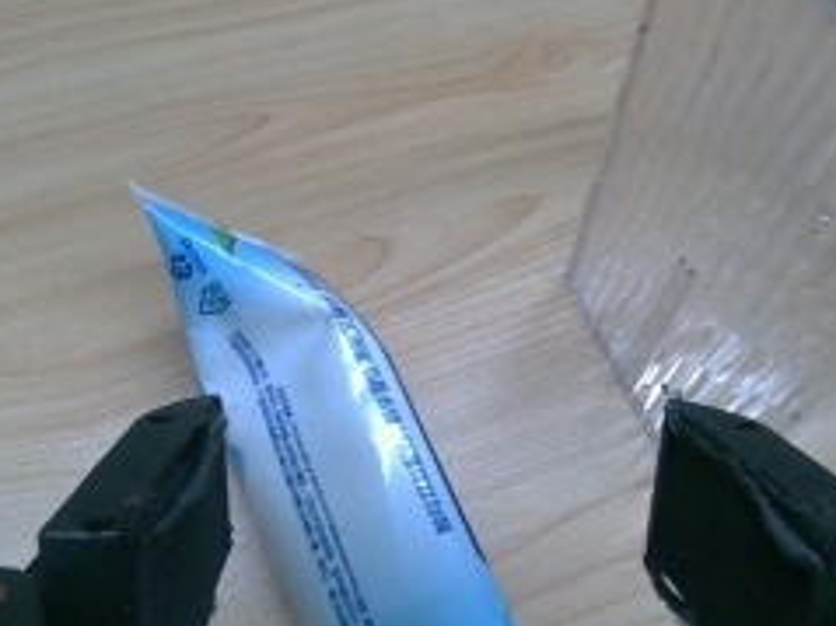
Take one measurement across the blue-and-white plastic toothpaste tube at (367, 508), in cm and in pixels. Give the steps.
Actual size ≈ 4.0 cm
Endpoints: (272, 553), (443, 474)
Size in the image = √((443 - 272)² + (553 - 474)²) = 188 px
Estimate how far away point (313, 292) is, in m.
0.168
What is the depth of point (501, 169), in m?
0.242
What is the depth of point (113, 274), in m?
0.219
